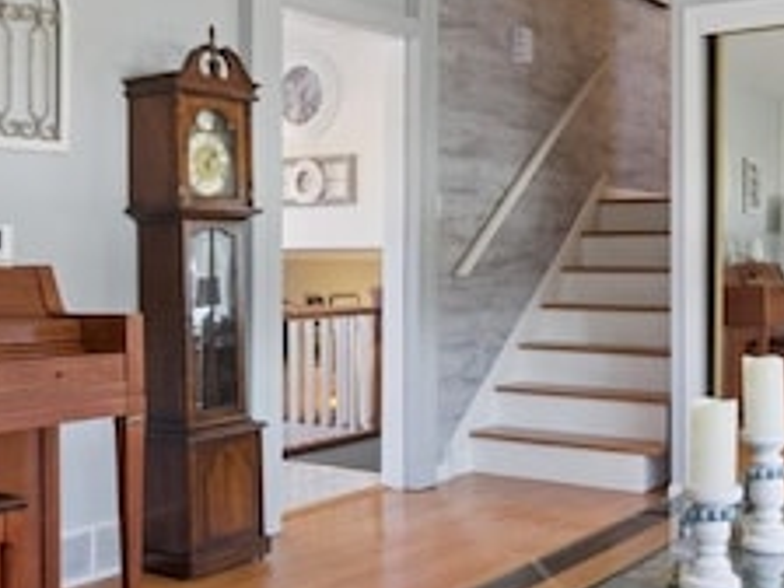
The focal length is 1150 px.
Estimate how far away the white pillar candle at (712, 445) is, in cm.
191.4
